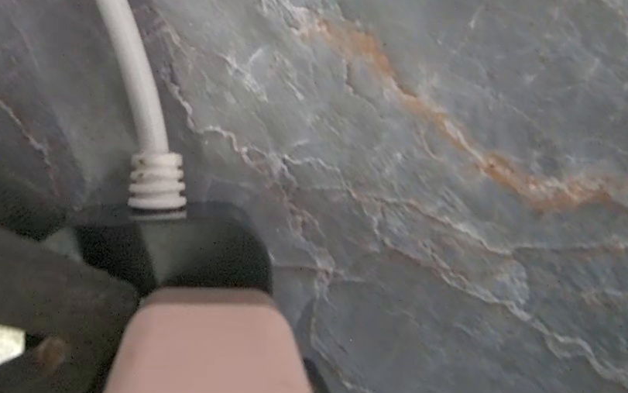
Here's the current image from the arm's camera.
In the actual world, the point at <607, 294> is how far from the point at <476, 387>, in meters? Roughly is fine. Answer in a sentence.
Taking depth into account, the point at <607, 294> and the point at <476, 387> are 0.04 m apart.
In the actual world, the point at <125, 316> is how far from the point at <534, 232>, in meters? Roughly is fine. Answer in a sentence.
Taking depth into account, the point at <125, 316> and the point at <534, 232> are 0.11 m apart.
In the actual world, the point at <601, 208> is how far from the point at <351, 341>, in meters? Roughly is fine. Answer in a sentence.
Taking depth into account, the point at <601, 208> and the point at <351, 341> are 0.07 m apart.
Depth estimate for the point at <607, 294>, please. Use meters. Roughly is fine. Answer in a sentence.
The point at <607, 294> appears at a camera distance of 0.16 m.
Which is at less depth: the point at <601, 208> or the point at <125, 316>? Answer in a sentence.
Of the two, the point at <601, 208> and the point at <125, 316>, the one nearest the camera is the point at <125, 316>.
